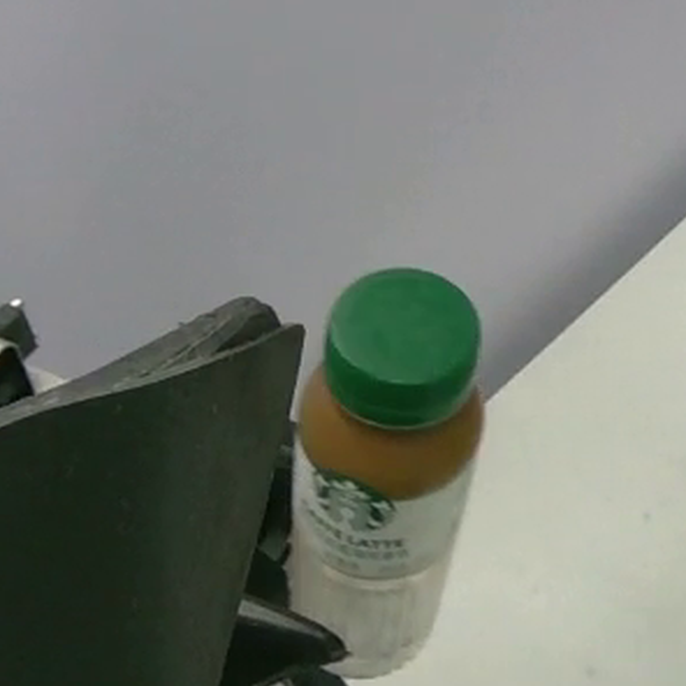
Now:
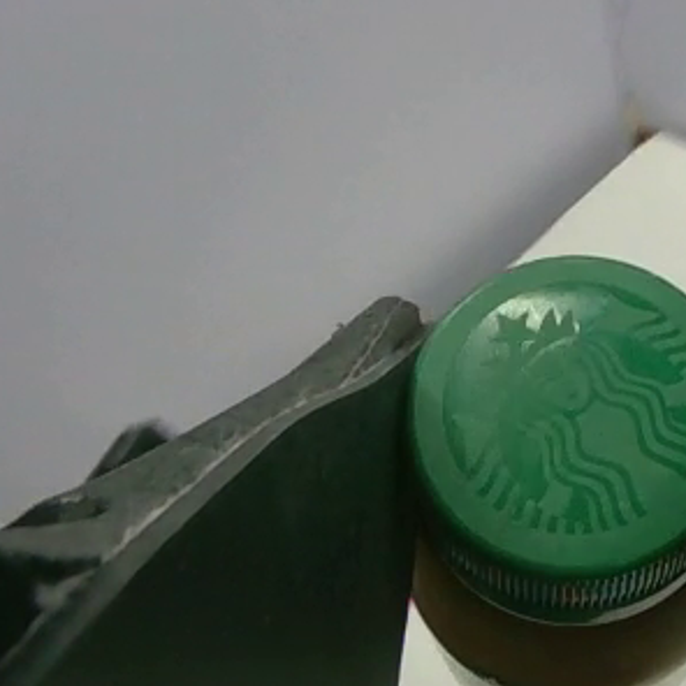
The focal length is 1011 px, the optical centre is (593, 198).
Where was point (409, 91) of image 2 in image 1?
[543, 69]
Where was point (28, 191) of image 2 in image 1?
[187, 183]
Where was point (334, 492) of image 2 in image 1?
on the gripper
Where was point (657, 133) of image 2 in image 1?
out of view
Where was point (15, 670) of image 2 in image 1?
on the gripper
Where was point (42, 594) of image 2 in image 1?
on the gripper
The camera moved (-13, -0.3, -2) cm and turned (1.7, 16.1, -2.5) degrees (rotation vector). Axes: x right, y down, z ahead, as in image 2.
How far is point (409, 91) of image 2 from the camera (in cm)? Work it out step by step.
Match in image 1: (543, 69)
Lens distortion: small
With the camera's turn undone = (543, 69) rotated by (-1.7, -16.1, 2.5) degrees = (253, 85)
Disparity in x = 253 - 409 = -156 px
Pixels from centre = 253 - 593 = -340 px
Depth = (focal length * move right - pixels from centre * move ahead) / disparity = (1011 * (-13) - (-340) * (-2)) / (-156) = (-13143 - 680) / (-156) = -13823 / (-156) = 88.6 cm
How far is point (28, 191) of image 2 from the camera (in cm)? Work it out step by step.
Match in image 1: (187, 183)
Lens distortion: small
With the camera's turn undone = (187, 183) rotated by (-1.7, -16.1, 2.5) degrees = (-195, 185)
Disparity in x = -195 - 28 = -223 px
Pixels from centre = -195 - 593 = -788 px
Depth = (focal length * move right - pixels from centre * move ahead) / disparity = (1011 * (-13) - (-788) * (-2)) / (-223) = (-13143 - 1576) / (-223) = -14719 / (-223) = 66.0 cm
